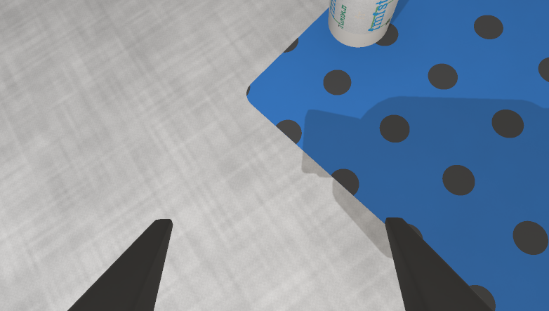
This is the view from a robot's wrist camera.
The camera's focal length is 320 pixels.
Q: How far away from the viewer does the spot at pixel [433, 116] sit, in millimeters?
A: 202 mm, roughly.
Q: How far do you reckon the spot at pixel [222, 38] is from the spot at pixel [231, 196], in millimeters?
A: Close to 116 mm.
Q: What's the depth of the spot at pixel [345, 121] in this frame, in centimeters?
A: Maybe 20.8 cm.
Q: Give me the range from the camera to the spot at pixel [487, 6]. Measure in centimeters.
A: Around 21.6 cm.
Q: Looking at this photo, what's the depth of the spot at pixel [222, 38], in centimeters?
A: Approximately 23.3 cm.
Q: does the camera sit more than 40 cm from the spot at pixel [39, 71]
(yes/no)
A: no
